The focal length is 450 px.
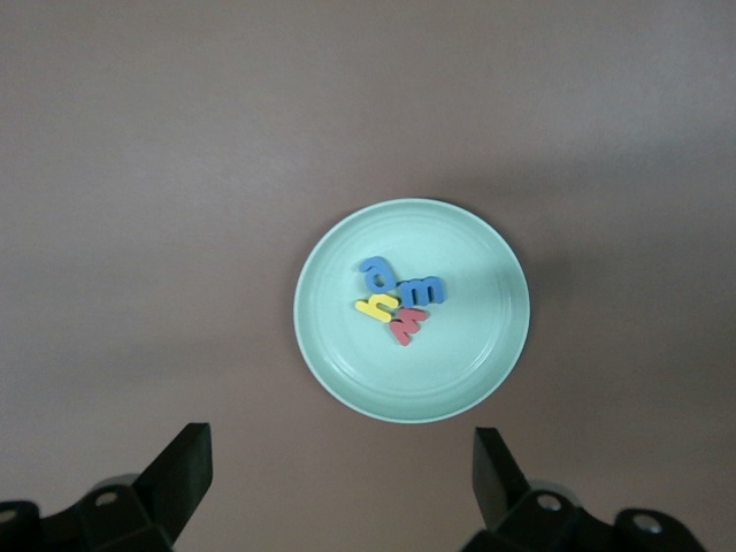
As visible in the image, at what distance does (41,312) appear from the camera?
42.0 cm

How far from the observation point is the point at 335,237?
0.37 metres

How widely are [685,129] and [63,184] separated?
535mm

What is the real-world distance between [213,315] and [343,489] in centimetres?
21.8

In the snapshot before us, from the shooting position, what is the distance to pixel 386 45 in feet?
1.18

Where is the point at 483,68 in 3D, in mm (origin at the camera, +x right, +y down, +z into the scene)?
(91, -173, 360)

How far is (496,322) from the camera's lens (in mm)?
397

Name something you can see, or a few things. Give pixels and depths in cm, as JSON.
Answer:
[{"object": "small yellow letter", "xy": [373, 306], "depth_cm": 39.7}, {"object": "green plate", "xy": [346, 357], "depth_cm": 41.4}]

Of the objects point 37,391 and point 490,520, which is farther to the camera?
point 37,391

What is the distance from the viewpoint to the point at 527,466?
437 mm

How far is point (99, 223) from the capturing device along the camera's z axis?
1.311ft

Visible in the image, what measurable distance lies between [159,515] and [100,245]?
1.183ft

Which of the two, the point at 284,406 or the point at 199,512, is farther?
the point at 199,512

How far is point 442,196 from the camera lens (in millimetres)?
384

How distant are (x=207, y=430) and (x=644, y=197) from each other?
387mm

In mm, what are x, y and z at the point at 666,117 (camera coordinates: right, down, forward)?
(242, -134, 362)

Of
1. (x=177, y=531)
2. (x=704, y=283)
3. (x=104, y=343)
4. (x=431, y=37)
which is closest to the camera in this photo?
(x=177, y=531)

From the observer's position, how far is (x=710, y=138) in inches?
14.35
